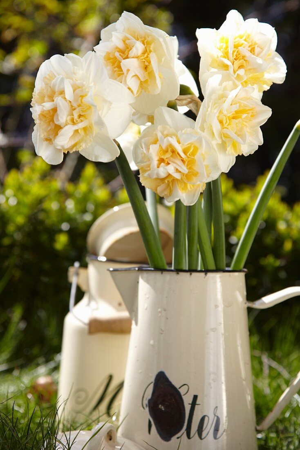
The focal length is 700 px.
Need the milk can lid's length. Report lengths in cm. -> 11.3 cm.
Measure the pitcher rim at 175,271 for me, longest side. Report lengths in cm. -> 13.7 cm.
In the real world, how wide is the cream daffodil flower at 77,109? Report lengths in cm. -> 9.0 cm.
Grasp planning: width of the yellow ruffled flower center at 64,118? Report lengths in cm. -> 5.3 cm.
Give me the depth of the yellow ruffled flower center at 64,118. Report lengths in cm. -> 58.9 cm.
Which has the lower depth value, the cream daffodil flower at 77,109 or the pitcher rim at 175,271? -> The cream daffodil flower.
